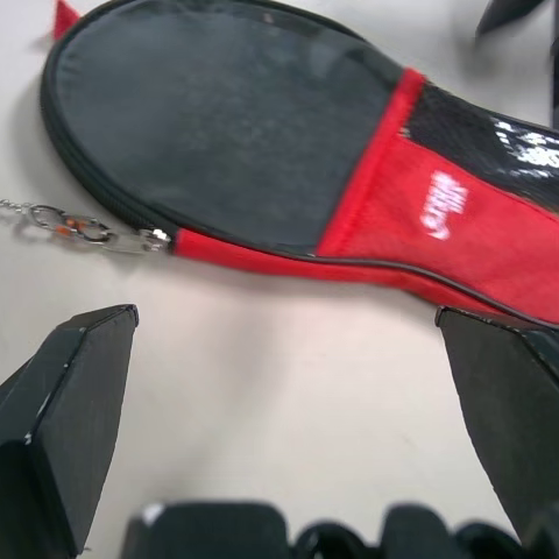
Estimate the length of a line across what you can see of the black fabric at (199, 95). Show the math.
Real size ≈ 14.0 cm
Edge pixels: (74, 32), (351, 171)
Size in pixels = √((351 - 74)² + (171 - 32)²) = 310 px
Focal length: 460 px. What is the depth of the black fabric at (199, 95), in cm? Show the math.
Depth = focal length × real size / size in pixels = 460 × 14.0 / 310 = 20.8 cm
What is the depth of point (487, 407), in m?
0.08
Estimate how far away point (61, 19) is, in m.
0.21
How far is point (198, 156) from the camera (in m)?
0.19
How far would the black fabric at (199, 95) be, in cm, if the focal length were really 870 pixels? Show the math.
Depth = focal length × real size / size in pixels = 870 × 14.0 / 310 = 39.3 cm
